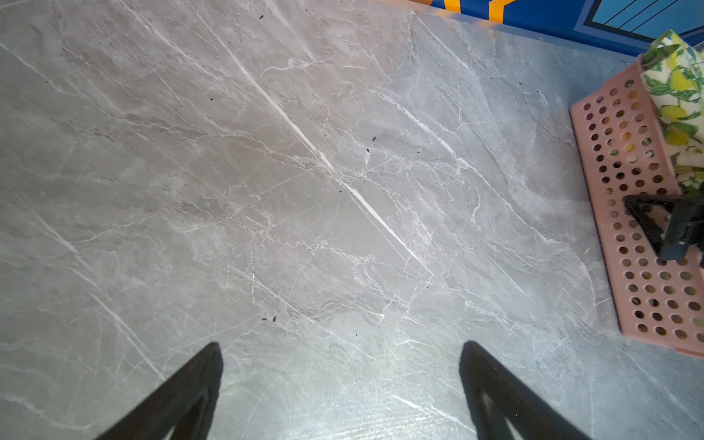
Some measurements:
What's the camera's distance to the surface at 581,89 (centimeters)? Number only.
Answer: 39.6
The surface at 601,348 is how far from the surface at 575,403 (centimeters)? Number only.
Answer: 7.8
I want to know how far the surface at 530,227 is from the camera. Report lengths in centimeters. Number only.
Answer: 31.2
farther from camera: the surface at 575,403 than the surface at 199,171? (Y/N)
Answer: Y
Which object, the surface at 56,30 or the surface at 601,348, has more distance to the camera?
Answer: surface at 601,348
